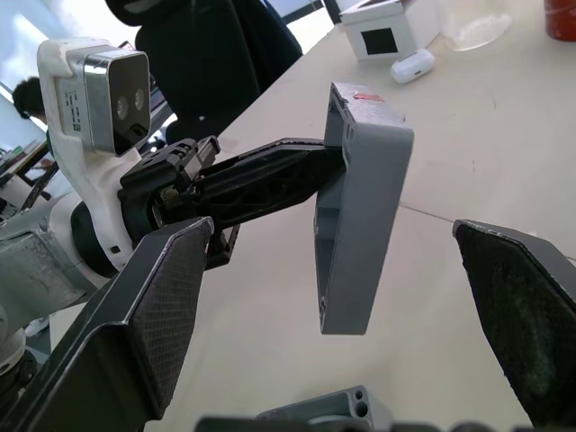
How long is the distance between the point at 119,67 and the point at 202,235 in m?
0.087

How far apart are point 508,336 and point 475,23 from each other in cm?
47.5

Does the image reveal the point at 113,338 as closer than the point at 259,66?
Yes

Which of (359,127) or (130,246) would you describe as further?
(130,246)

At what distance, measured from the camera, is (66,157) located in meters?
0.144

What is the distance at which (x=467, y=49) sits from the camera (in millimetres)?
435

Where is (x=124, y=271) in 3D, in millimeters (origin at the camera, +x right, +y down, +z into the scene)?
(-32, 11, 69)

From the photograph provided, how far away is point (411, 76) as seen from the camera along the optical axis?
0.452 m

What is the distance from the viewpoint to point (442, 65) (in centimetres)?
44.0

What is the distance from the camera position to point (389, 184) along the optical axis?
0.303ft

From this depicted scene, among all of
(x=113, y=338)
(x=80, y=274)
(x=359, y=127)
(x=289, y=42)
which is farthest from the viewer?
(x=289, y=42)

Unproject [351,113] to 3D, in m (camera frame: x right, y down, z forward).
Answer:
(0.018, -0.028, 0.098)

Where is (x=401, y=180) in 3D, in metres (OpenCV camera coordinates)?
(0.029, -0.008, 0.091)

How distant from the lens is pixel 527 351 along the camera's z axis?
6.8 cm

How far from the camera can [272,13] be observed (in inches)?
40.18

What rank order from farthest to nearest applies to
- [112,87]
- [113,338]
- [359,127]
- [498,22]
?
[498,22] > [112,87] > [359,127] > [113,338]

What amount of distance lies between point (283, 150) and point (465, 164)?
21.9 centimetres

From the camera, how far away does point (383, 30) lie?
50.2 cm

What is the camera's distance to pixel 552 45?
0.357 meters

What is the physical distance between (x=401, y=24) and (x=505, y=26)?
4.98 inches

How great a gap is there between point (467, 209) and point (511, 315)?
0.224 metres

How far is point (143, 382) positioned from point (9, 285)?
6.29 inches

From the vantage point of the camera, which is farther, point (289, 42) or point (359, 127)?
point (289, 42)
